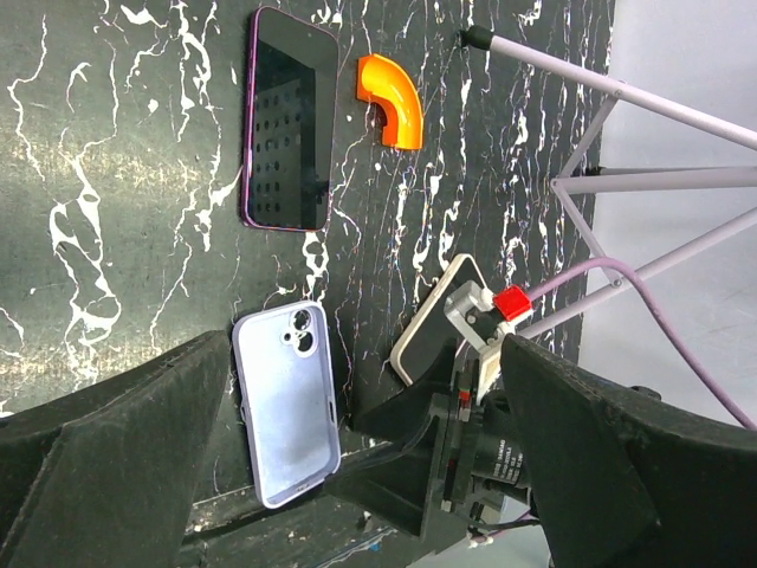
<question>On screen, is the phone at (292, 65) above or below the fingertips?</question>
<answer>In the photo, the phone at (292, 65) is above the fingertips.</answer>
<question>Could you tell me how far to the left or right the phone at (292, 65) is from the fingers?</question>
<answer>Something like 5.3 centimetres left.</answer>
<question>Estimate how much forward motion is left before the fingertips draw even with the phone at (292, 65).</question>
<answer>Looks like 24.6 centimetres.</answer>
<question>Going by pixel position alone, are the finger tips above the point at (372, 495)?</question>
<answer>Yes.</answer>
